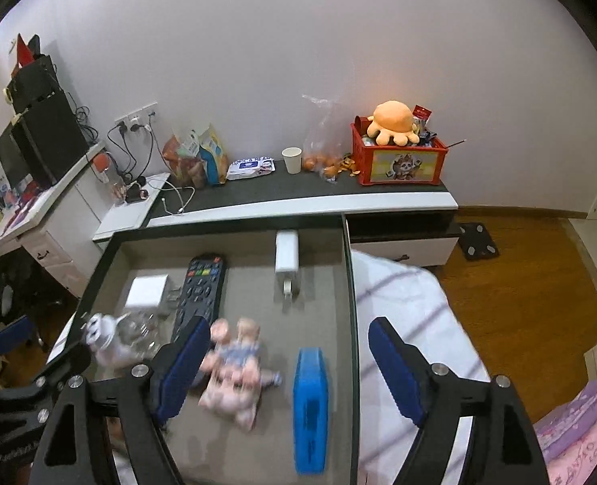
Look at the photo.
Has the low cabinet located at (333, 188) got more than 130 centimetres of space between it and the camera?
no

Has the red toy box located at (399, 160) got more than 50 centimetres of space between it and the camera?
yes

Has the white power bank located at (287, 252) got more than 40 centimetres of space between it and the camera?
no

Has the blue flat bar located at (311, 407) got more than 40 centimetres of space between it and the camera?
no

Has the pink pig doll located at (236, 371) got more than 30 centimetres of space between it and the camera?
no

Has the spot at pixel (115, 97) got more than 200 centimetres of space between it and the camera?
no

